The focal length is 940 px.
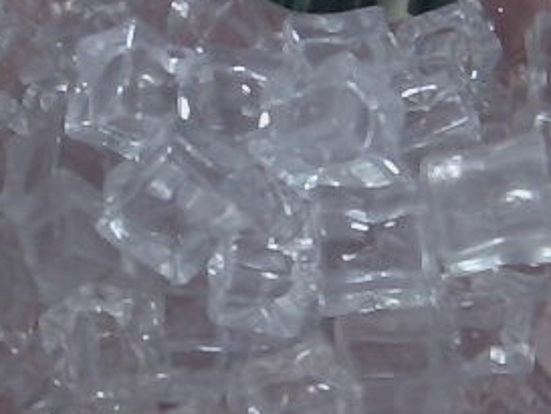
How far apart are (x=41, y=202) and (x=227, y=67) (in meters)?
0.051

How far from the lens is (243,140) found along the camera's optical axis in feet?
0.650

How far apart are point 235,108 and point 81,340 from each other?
0.200 ft

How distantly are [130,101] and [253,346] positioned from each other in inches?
2.20

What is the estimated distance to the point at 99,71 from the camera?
194 millimetres

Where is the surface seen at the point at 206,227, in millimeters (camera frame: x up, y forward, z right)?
(-4, 187, -14)

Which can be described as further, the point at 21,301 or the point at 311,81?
the point at 311,81

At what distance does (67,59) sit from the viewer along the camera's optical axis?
0.199 metres

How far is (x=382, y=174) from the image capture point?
19.7cm

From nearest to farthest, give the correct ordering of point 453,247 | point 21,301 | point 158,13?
point 21,301 → point 453,247 → point 158,13

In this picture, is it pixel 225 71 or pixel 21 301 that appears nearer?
pixel 21 301

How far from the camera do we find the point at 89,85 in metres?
0.194

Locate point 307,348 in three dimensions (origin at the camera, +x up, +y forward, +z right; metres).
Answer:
(-0.028, 0.186, 0.006)

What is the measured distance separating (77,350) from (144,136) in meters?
0.047

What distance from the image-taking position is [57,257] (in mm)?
180

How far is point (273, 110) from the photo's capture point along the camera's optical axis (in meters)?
0.199

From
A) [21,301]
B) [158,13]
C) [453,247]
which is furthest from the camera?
[158,13]

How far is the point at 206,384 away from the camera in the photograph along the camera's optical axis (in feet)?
0.591

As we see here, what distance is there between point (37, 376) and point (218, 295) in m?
0.039

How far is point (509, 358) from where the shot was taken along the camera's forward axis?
193 mm

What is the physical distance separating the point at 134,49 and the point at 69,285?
5.2 cm

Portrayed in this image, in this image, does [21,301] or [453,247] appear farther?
[453,247]

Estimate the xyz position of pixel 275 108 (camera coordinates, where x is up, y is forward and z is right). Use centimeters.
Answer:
(2.1, 19.9, 0.0)
